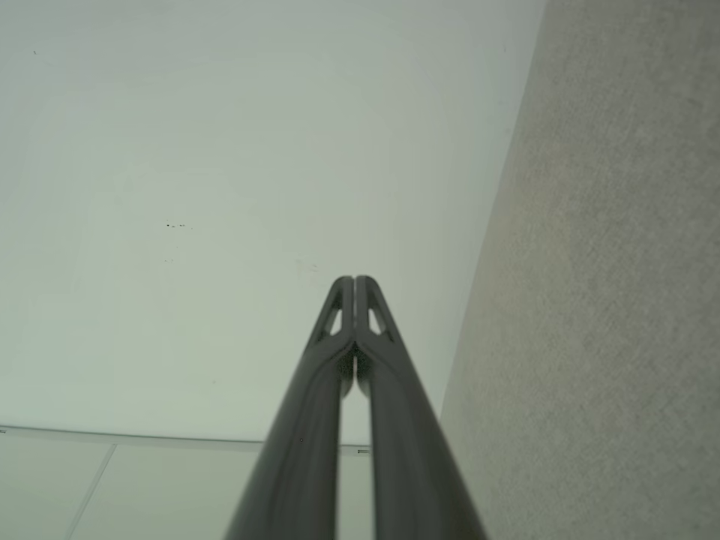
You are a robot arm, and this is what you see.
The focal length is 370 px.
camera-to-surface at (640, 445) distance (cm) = 18
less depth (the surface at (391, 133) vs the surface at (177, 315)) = surface at (391, 133)
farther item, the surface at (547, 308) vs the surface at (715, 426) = surface at (547, 308)
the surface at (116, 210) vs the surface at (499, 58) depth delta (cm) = 12
